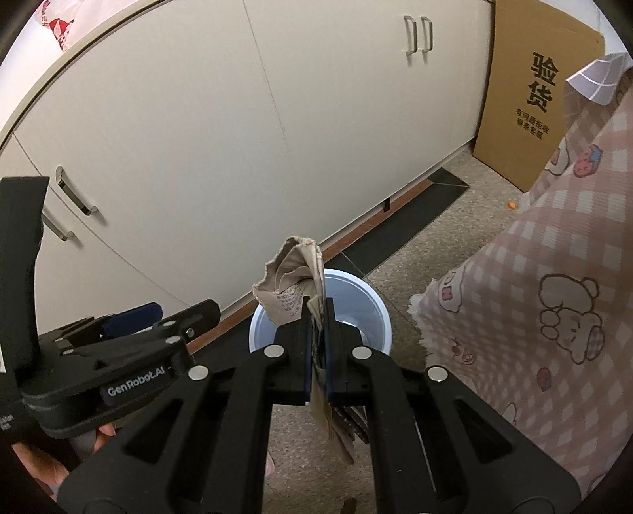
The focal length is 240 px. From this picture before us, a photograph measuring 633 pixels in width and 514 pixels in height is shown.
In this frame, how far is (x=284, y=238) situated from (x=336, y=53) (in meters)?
0.430

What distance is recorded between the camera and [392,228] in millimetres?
788

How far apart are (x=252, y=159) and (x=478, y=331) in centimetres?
41.8

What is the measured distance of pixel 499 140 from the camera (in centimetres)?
74.5

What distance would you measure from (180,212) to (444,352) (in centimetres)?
49.6

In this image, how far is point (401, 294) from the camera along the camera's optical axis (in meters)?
0.661

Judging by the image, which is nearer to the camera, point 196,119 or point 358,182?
point 196,119

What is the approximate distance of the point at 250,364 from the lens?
7.1cm

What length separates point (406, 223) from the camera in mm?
789

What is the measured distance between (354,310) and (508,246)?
0.394 metres

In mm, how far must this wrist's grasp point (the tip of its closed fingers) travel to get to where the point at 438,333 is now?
278

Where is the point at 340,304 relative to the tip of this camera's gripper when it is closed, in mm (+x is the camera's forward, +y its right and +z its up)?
(385, 49, -90)

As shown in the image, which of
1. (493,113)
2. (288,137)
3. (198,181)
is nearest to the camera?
(198,181)

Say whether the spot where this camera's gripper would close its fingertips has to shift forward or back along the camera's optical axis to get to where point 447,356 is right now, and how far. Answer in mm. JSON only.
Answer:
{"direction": "forward", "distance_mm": 190}

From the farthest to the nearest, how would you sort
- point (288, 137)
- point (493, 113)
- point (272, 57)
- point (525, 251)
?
point (493, 113), point (288, 137), point (272, 57), point (525, 251)

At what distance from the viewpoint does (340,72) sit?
1.205 feet

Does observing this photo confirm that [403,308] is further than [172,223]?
Yes

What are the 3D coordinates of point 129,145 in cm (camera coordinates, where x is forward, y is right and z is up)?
(24.6, -26.3, 14.0)

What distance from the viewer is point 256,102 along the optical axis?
0.330 meters

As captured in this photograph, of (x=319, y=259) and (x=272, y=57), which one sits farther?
(x=272, y=57)

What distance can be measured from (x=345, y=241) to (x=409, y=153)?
0.343 meters

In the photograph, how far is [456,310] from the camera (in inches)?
8.79

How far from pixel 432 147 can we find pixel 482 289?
0.715 metres

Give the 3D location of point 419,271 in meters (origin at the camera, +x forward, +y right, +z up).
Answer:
(0.689, 0.305, -0.078)

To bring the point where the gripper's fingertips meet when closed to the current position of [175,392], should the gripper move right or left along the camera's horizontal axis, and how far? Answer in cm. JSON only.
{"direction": "left", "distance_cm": 4.4}

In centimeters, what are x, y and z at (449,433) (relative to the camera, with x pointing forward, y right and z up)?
(4.0, 3.3, -4.7)

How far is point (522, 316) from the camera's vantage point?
132 mm
